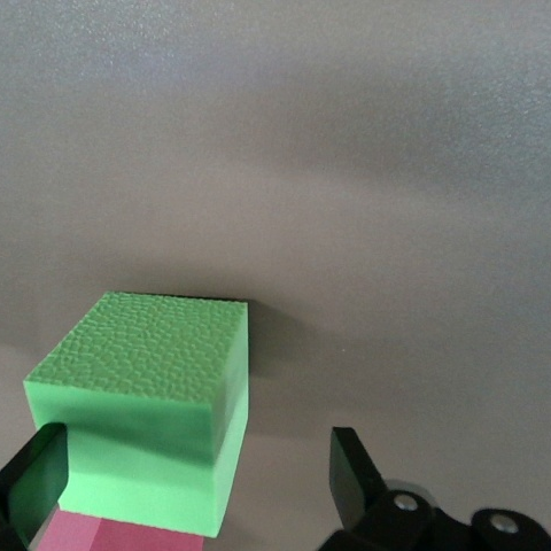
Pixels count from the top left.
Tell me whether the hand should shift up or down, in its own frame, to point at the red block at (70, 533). down
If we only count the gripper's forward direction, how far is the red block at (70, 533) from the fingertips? 1.7 inches
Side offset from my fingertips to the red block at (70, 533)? left 2.6 inches
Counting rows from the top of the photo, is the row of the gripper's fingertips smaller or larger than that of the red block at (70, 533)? smaller
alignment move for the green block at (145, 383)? left 0.6 inches and up 1.3 inches
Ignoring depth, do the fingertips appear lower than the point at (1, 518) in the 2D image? no
